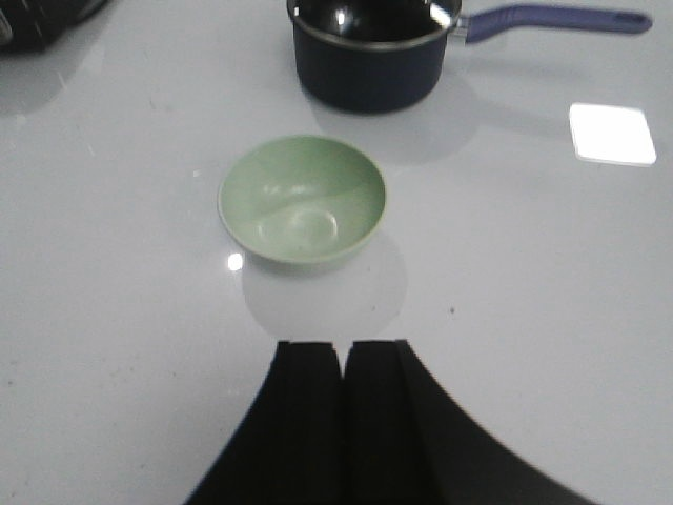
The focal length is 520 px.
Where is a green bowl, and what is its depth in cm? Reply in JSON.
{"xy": [302, 200], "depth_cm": 48.1}
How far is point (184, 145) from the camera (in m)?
0.52
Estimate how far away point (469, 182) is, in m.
0.49
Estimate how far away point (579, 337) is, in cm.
40.6
